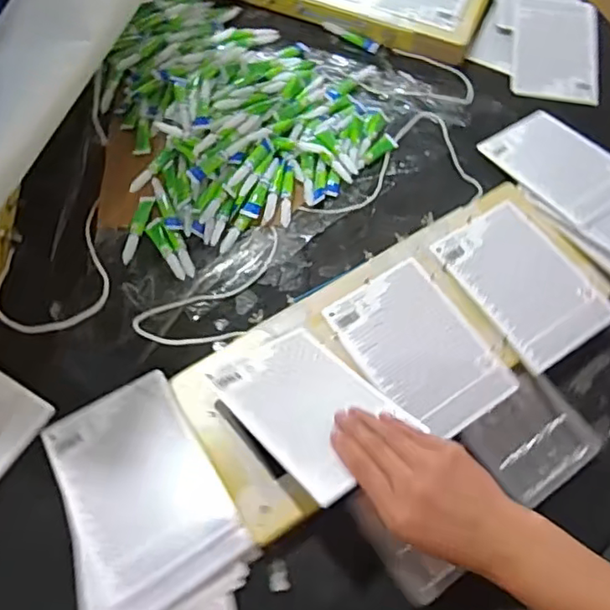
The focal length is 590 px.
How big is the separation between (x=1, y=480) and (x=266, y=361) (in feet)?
0.845

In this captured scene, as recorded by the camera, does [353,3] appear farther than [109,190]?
Yes

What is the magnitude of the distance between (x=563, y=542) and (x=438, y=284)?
0.898 feet

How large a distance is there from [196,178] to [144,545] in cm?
37.4

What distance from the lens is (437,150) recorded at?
70.3 centimetres

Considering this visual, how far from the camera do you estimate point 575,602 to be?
360 mm

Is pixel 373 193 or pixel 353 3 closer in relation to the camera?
pixel 373 193

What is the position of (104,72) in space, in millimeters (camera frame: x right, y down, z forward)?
(-256, -298, 757)

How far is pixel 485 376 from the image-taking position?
0.549 m

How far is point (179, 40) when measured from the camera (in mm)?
769

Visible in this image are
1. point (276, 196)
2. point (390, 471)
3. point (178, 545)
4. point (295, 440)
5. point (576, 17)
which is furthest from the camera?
point (576, 17)

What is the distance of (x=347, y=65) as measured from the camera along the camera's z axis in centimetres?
76.7

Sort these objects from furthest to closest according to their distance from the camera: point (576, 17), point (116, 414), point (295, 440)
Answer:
point (576, 17) → point (116, 414) → point (295, 440)

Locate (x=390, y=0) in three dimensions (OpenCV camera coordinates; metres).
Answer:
(0.117, -0.419, 0.777)

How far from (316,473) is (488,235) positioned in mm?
328

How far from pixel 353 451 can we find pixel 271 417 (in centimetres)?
7.3

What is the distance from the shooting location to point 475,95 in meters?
0.773

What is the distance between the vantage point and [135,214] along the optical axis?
67.4 centimetres

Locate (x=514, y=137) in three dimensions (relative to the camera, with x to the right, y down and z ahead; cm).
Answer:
(26.4, -21.1, 71.2)

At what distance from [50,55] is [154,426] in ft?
1.184

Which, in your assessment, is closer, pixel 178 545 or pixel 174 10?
pixel 178 545

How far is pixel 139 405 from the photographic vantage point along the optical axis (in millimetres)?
570

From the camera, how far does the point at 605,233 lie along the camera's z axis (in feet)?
2.048
